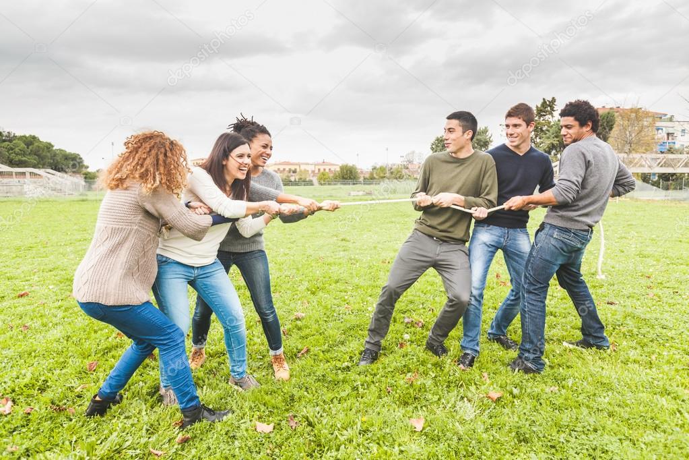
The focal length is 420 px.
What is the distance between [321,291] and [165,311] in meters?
3.97

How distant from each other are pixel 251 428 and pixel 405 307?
3.38 metres

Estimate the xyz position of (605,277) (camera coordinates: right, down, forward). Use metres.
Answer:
(5.13, 0.93, 8.16)

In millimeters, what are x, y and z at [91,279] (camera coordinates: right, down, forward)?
(-1796, 352, 2955)

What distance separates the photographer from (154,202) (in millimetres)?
3059

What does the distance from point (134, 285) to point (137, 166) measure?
87 cm

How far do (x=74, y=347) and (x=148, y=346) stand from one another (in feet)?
7.46

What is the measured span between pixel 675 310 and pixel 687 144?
73.7 m

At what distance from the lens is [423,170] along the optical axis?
15.8 ft

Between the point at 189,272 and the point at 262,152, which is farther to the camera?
the point at 262,152

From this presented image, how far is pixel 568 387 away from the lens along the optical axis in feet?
13.2

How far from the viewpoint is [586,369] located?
434 cm

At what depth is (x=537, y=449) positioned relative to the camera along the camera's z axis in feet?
10.5

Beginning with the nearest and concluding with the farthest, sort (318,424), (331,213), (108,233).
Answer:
(108,233) → (318,424) → (331,213)

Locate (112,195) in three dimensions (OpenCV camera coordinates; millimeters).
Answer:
(-1695, -249, 3039)

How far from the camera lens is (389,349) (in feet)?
16.3

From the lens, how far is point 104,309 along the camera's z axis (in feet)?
9.83

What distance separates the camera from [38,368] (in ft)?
14.6

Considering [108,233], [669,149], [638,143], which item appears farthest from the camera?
[669,149]

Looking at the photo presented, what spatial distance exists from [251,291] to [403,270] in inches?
64.6

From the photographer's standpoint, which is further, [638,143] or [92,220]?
[638,143]

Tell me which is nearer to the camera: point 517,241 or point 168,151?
point 168,151

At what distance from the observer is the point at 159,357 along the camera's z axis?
3371 millimetres
